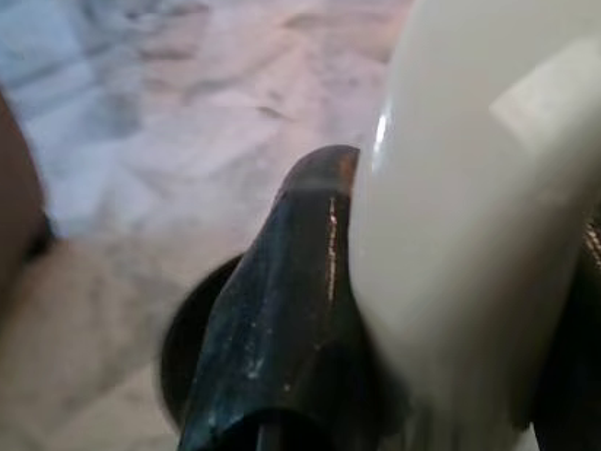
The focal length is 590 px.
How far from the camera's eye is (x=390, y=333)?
6.1cm

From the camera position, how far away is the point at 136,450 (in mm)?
923

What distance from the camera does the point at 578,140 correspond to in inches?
2.47

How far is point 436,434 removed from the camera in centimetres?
6.8

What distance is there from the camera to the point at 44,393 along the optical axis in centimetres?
102.6

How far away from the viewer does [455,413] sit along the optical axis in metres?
0.065

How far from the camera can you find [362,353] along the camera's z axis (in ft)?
0.210

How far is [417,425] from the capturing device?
0.222 feet

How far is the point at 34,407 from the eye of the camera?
101.2 cm
